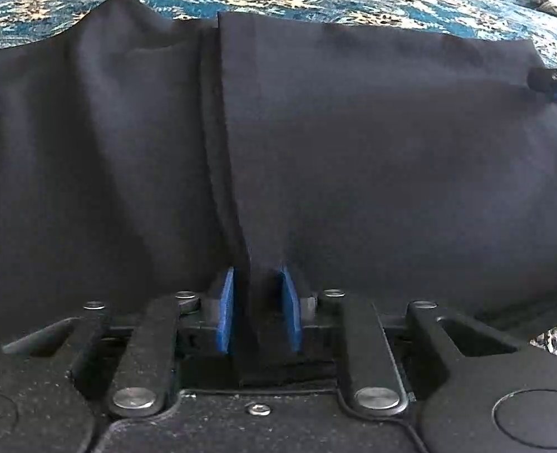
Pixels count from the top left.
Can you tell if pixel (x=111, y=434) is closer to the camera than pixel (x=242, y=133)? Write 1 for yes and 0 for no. 1
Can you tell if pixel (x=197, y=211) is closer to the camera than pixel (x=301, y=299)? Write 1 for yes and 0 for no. 0
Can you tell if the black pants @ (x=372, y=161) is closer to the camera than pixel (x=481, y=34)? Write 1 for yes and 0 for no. 1
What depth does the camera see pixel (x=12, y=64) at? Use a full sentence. Pixel (x=12, y=64) sits 20.0 cm from the camera.
